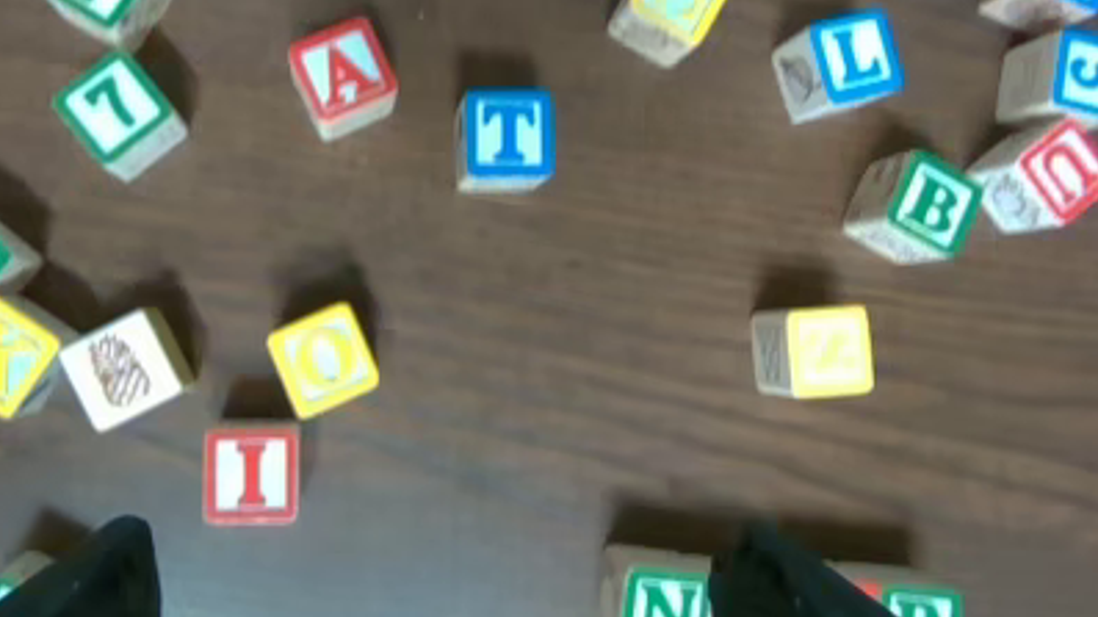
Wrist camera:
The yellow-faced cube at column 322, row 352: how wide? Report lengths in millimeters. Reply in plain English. The yellow-faced cube at column 322, row 352 has a width of 30 millimeters.
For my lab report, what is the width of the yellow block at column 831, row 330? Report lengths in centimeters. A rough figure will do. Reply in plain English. To grasp the yellow block at column 831, row 330, the gripper must open about 3 centimeters.
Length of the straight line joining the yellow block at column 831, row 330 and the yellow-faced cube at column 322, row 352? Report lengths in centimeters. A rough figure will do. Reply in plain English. The yellow block at column 831, row 330 and the yellow-faced cube at column 322, row 352 sit about 18 centimeters from each other.
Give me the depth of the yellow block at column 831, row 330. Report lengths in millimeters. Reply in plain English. From where the picture was taken, the yellow block at column 831, row 330 is about 314 millimeters away.
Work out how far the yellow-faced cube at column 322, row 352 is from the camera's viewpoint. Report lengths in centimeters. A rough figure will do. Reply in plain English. Looking through the camera, the yellow-faced cube at column 322, row 352 is about 30 centimeters away.
